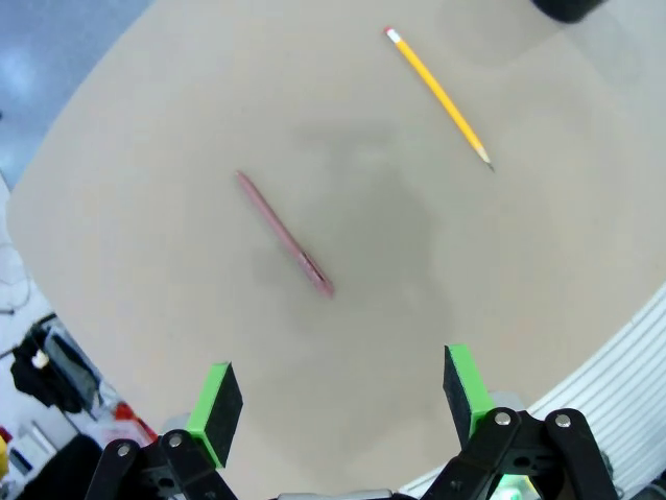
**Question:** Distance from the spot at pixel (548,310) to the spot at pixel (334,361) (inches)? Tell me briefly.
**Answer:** distance from the spot at pixel (334,361) to the spot at pixel (548,310) is roughly 8.9 in

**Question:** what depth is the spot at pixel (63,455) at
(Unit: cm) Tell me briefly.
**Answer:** The camera is separated from the spot at pixel (63,455) by 100.1 cm.

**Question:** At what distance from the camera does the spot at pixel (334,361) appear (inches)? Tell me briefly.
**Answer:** The range from the camera to the spot at pixel (334,361) is 14.5 in.

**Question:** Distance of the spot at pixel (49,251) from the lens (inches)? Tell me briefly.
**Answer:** Relative to the camera, the spot at pixel (49,251) sits at a depth of 14.8 in.

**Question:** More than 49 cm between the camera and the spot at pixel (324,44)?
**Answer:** No

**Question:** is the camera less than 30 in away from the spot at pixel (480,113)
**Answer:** Yes

